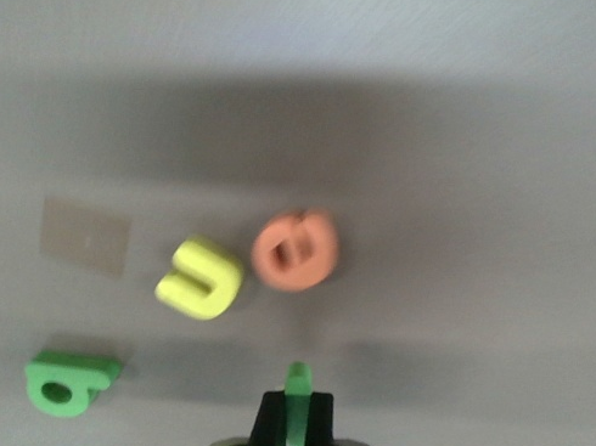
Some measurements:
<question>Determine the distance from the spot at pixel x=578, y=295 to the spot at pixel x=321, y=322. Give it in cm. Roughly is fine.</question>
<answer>9 cm.</answer>
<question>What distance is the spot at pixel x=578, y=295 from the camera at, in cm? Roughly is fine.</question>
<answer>16 cm.</answer>
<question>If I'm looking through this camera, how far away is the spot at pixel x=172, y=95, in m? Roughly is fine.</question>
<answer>0.15 m.</answer>
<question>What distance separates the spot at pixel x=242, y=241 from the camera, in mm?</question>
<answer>162 mm.</answer>
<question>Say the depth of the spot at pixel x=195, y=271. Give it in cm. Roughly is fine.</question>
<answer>16 cm.</answer>
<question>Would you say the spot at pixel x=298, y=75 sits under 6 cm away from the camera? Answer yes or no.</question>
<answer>No.</answer>
